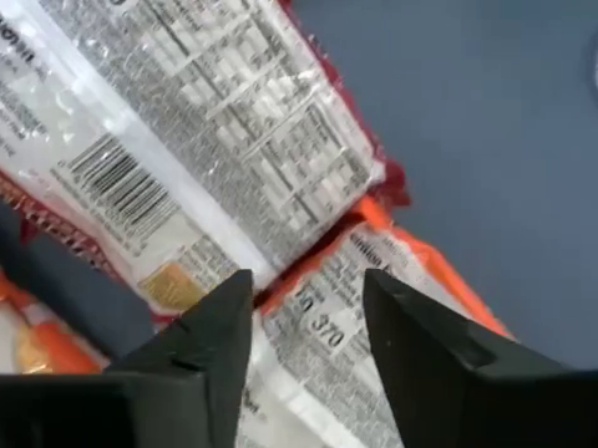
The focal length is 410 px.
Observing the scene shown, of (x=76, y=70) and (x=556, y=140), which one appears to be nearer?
(x=76, y=70)

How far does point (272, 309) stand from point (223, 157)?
2.07 inches

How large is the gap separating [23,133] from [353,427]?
0.13 meters

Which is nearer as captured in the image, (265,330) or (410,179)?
(265,330)

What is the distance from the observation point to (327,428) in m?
0.13

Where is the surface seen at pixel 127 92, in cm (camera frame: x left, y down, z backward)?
(4.7, -3.6, -10.9)

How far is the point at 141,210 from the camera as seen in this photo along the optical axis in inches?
4.64

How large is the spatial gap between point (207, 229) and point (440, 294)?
0.251ft

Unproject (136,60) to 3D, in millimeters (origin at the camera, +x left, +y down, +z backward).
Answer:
(44, -44, -108)

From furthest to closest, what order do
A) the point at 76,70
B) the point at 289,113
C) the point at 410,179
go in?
the point at 410,179
the point at 289,113
the point at 76,70

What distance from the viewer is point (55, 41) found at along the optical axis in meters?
0.10

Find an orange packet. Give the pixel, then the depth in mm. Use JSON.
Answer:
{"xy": [350, 330], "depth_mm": 133}

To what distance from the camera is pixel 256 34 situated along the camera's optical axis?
0.12m

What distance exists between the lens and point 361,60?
6.51 inches

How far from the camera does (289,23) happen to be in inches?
4.77

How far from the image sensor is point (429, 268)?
132 mm

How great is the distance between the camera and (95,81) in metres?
0.11

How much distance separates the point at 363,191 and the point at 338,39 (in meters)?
0.07
